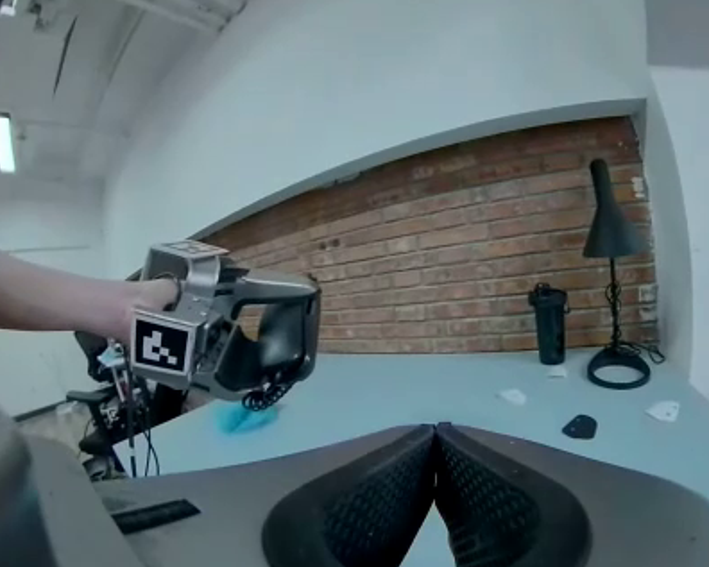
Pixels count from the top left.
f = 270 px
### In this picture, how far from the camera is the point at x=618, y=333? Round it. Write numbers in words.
Forty-five centimetres.

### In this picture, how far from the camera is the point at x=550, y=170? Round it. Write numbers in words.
Fifty-nine centimetres.

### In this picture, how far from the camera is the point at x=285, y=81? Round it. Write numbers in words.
One hundred centimetres.

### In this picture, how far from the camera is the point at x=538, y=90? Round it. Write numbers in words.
Forty-eight centimetres.

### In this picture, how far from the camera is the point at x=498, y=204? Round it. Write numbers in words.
Sixty-nine centimetres.

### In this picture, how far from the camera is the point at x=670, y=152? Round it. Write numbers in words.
Twenty-nine centimetres.

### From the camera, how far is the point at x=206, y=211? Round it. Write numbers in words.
One hundred forty centimetres.

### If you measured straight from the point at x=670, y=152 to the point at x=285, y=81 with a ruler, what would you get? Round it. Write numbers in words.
One hundred thirty-one centimetres.

